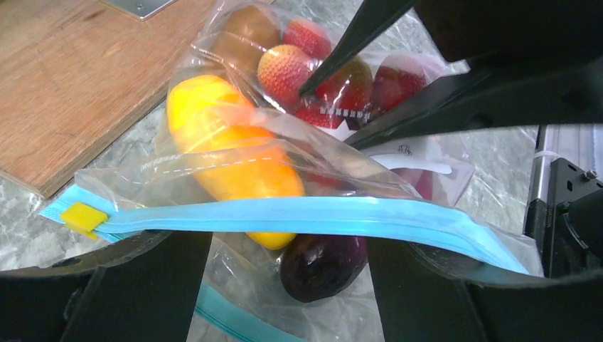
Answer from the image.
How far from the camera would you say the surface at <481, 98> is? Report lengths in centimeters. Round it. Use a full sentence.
Measured from the camera, the surface at <481, 98> is 12 centimeters away.
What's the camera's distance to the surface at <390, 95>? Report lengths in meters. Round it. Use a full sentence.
The range from the camera to the surface at <390, 95> is 0.18 meters.
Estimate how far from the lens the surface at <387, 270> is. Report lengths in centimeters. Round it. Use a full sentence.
From the lens, the surface at <387, 270> is about 11 centimeters away.
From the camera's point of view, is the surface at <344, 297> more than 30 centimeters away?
No.
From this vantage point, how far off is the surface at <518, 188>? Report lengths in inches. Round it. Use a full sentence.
Looking through the camera, the surface at <518, 188> is about 12 inches away.
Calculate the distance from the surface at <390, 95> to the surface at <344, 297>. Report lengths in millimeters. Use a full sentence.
The surface at <390, 95> and the surface at <344, 297> are 134 millimeters apart.
